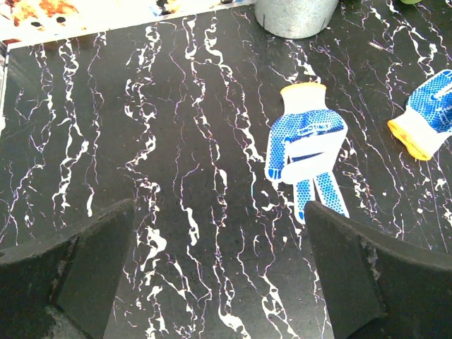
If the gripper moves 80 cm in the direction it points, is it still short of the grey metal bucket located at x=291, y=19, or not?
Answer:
no
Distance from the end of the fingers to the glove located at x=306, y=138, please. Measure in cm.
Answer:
29.0 cm
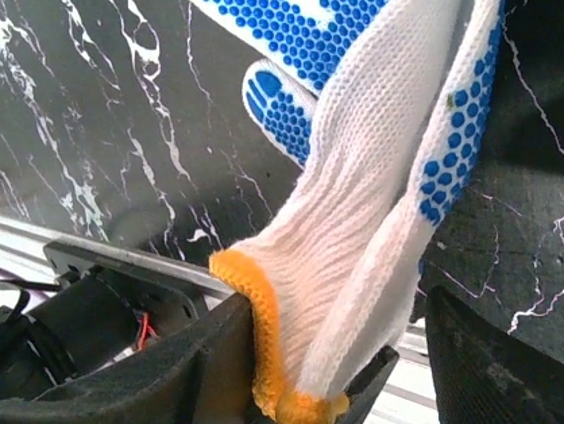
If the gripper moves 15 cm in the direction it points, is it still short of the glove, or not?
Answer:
no
